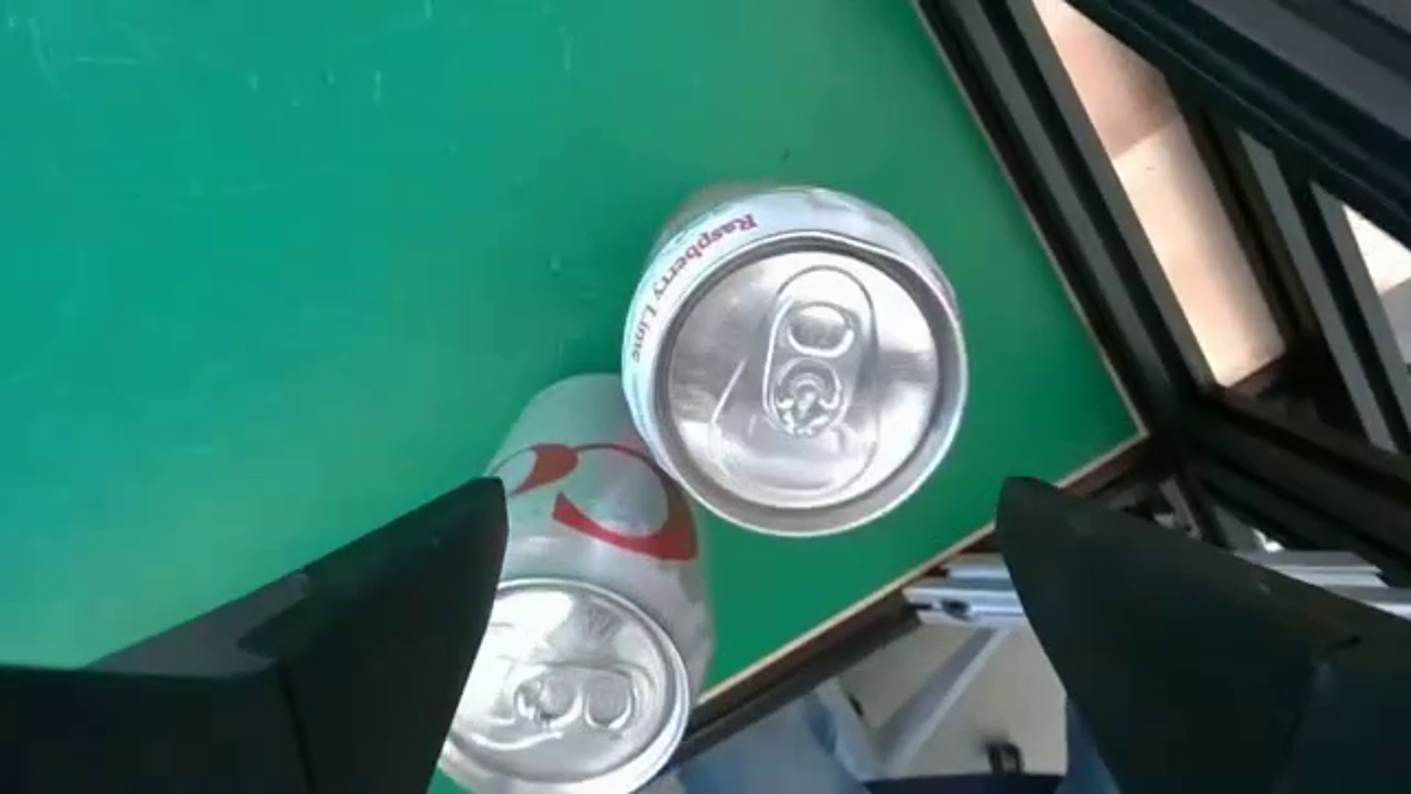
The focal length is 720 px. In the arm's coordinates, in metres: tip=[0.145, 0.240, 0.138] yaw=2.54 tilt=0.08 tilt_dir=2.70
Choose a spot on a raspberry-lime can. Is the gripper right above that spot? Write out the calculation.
Raspberry-lime can: at (805, 387)
Going straight down, the gripper lands at: (747, 445)
Error right in the image ≈ 0.011 m
Error up in the image ≈ 0.011 m
Image right, in the arm's axes = (cos(yaw), sin(yaw)) = (cos(2.54), sin(2.54)) = (-0.824, 0.566)
Image up, in the arm's axes = (-sin(yaw), cos(yaw)) = (-0.566, -0.824)
Move = error right × image right + error up × image up = 0.011 × (-0.824, 0.566) + 0.011 × (-0.566, -0.824) = (-0.015, -0.003) m
Goal = tip + move = (0.145, 0.240) + (-0.015, -0.003) = (0.130, 0.237) m
Distance to move = √((-0.015)² + (-0.003)²) = 0.015 m
Lined up (within 0.02 m)? 0.015 < 0.02, so yes
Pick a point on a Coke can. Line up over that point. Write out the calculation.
Coke can: at (569, 660)
Going straight down, the gripper lands at: (747, 445)
Error right in the image ≈ -0.035 m
Error up in the image ≈ -0.043 m
Image right, in the arm's axes = (cos(yaw), sin(yaw)) = (cos(2.54), sin(2.54)) = (-0.824, 0.566)
Image up, in the arm's axes = (-sin(yaw), cos(yaw)) = (-0.566, -0.824)
Move = error right × image right + error up × image up = -0.035 × (-0.824, 0.566) + (-0.043) × (-0.566, -0.824) = (0.053, 0.016) m
Goal = tip + move = (0.145, 0.240) + (0.053, 0.016) = (0.198, 0.256) m
Distance to move = √(0.053² + 0.016²) = 0.055 m
Lined up before moving (within 0.02 m)? 0.055 ≥ 0.02, so no
